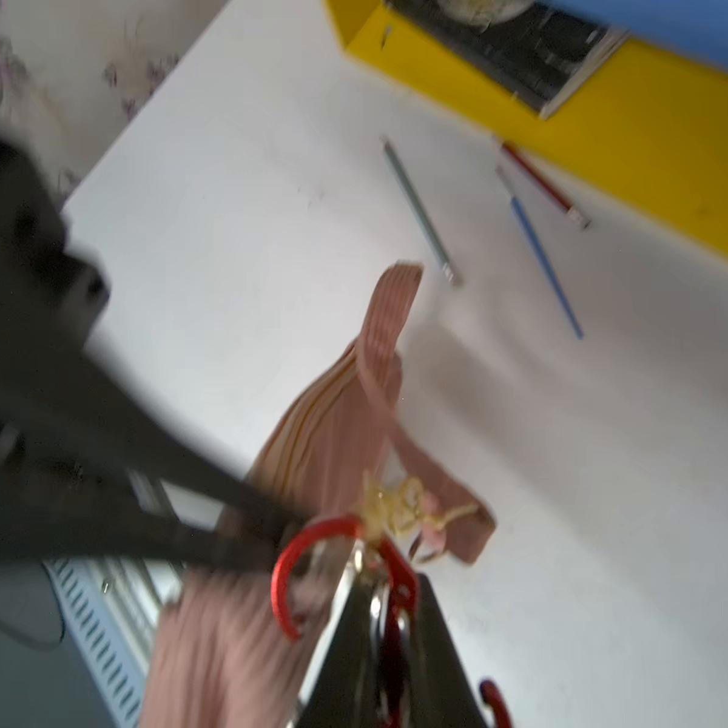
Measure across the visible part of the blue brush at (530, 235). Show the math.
True span ≈ 16.1 cm
Edges: (497, 167), (581, 339)
Apparent span = √((581 - 497)² + (339 - 167)²) = 191 px
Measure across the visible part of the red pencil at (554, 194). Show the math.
True span ≈ 10.3 cm
Edges: (502, 144), (587, 226)
Apparent span = √((587 - 502)² + (226 - 144)²) = 118 px
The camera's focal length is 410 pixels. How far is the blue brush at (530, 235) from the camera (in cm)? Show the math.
Depth = focal length × true span / apparent span = 410 × 16.1 / 191 = 34.6 cm
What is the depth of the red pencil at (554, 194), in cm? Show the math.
Depth = focal length × true span / apparent span = 410 × 10.3 / 118 = 35.8 cm
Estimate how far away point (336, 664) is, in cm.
6.7
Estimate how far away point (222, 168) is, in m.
0.458
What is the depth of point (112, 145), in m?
0.567
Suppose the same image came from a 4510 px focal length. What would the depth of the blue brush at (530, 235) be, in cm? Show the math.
Depth = focal length × true span / apparent span = 4510 × 16.1 / 191 = 380.2 cm
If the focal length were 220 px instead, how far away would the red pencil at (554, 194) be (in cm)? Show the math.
Depth = focal length × true span / apparent span = 220 × 10.3 / 118 = 19.2 cm
